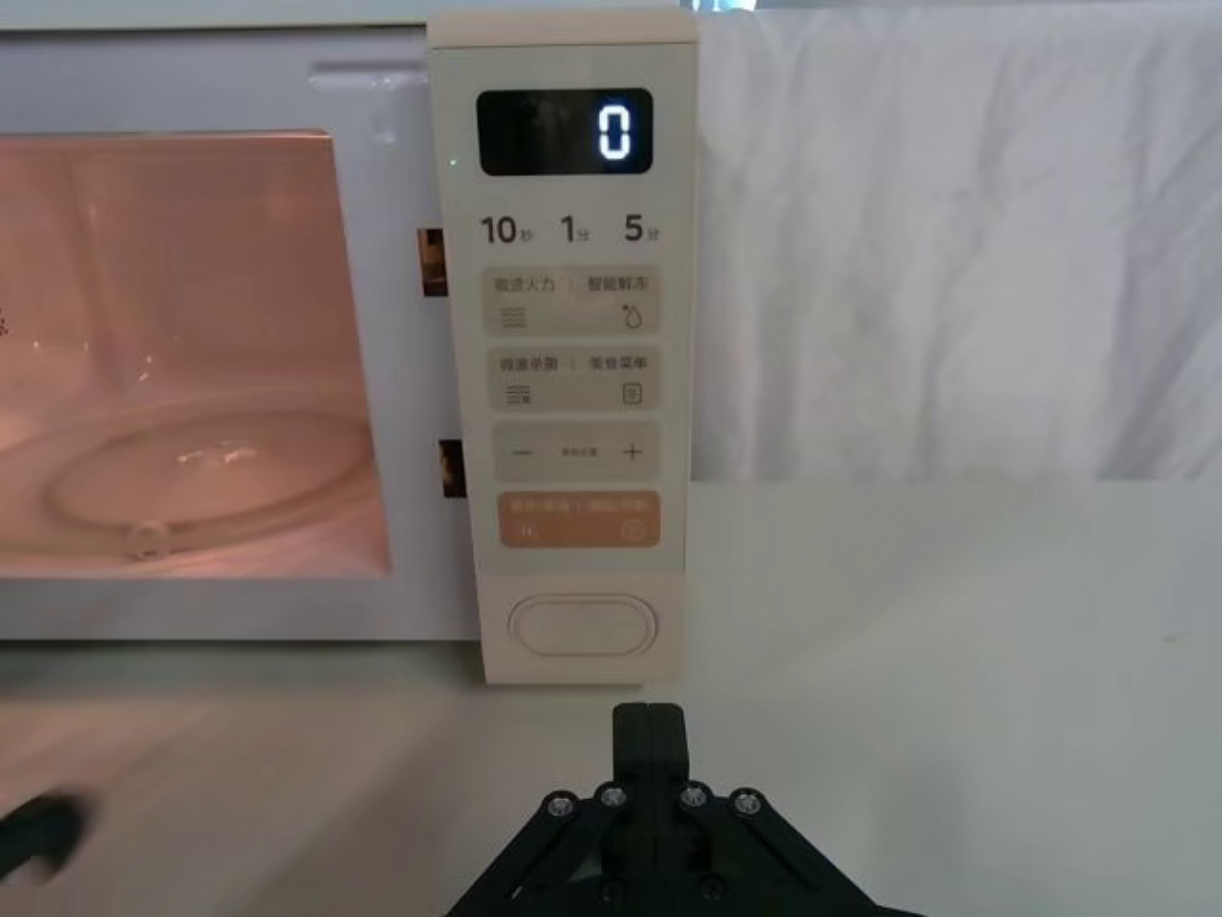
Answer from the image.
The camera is 8.5 in above the table.
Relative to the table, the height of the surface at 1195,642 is 0.0 in.
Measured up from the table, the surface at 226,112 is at 8.8 in.
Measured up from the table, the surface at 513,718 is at 0.0 in.
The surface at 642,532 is 3.3 in above the table.
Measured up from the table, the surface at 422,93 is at 9.0 in.
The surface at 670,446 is 4.7 in above the table.
